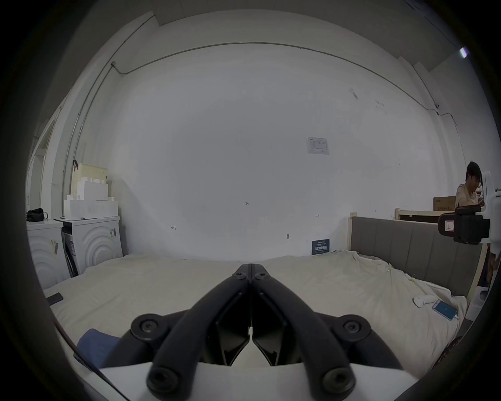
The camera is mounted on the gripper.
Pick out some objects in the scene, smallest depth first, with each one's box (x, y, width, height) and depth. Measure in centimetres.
1. dark blue sign: [312, 239, 18, 16], 119.0 cm
2. white paper notice: [307, 137, 22, 18], 122.3 cm

